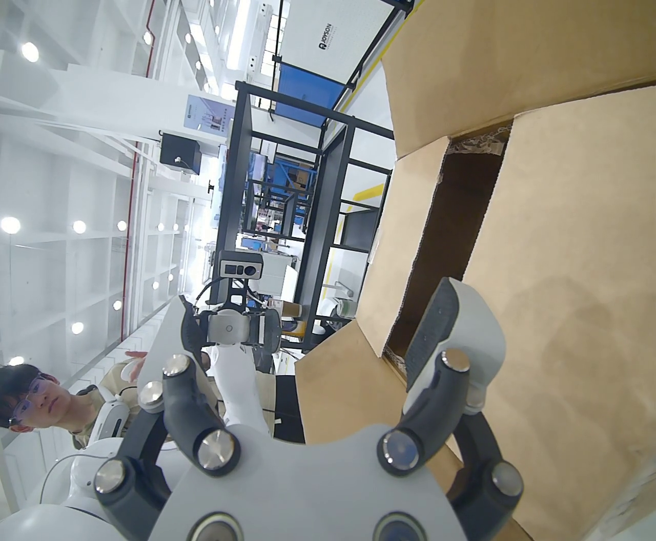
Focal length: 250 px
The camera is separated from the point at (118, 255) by 406 centimeters.
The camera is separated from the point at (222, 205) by 74 centimeters.
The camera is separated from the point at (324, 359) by 34 centimeters.
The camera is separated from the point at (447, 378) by 7 centimeters.
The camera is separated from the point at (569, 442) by 11 centimeters.
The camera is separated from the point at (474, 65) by 18 centimeters.
